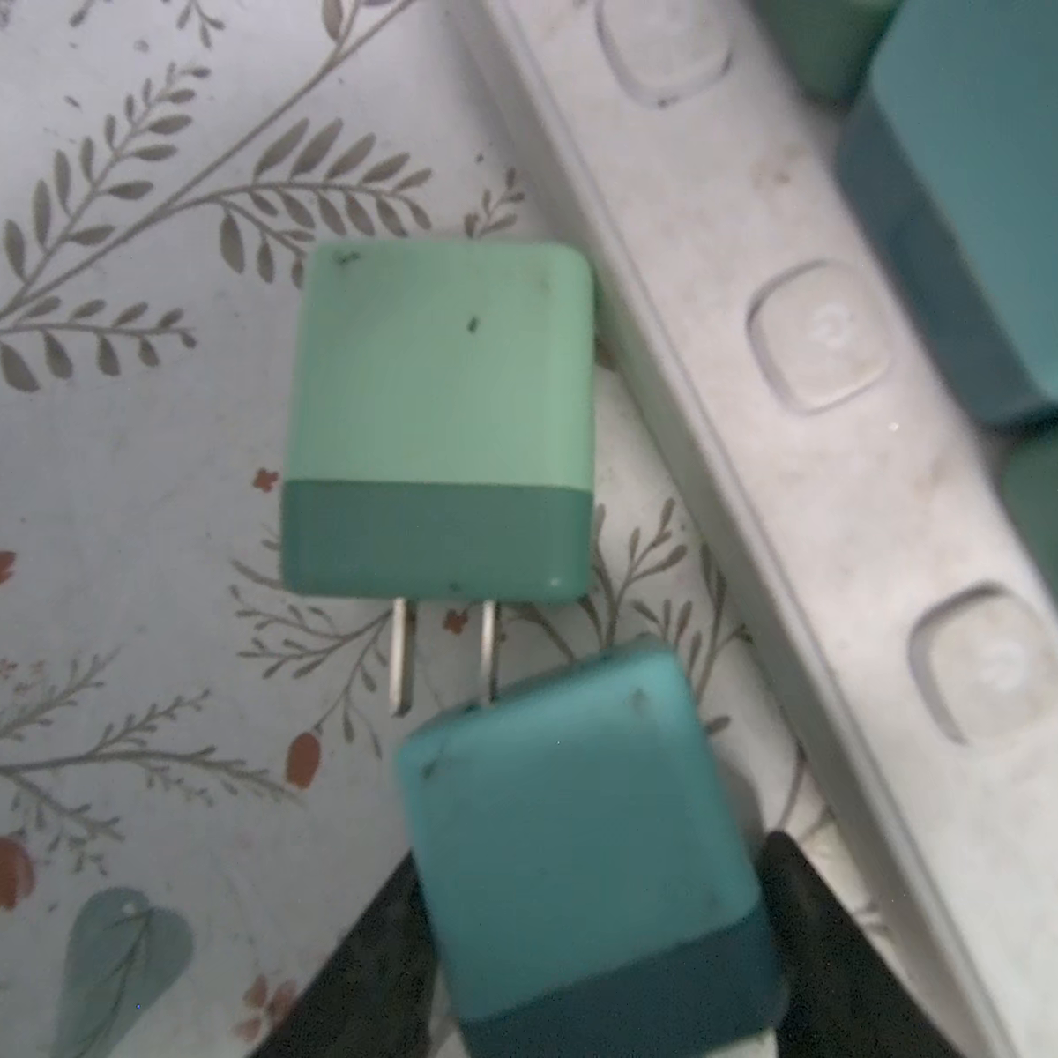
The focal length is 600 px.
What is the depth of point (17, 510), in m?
0.10
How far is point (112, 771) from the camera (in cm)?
9.9
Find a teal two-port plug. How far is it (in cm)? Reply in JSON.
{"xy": [438, 468], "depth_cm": 7.6}
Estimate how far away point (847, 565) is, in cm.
7.2
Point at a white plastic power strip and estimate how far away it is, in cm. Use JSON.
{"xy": [997, 799], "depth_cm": 7.0}
